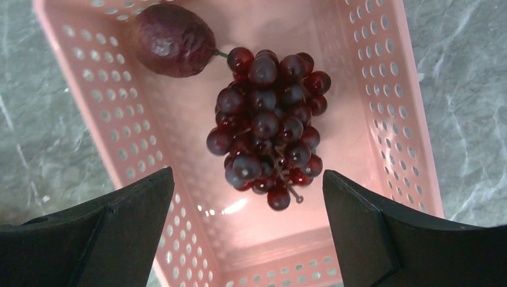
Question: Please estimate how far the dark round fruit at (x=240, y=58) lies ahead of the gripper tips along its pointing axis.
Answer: 8.6cm

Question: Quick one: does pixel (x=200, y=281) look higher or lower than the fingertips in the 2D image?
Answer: Lower

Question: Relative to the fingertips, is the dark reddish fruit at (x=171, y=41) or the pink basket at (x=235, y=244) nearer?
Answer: The dark reddish fruit

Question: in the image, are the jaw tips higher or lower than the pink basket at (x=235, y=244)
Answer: Higher

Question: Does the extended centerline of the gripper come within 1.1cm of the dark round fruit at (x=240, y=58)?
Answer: No

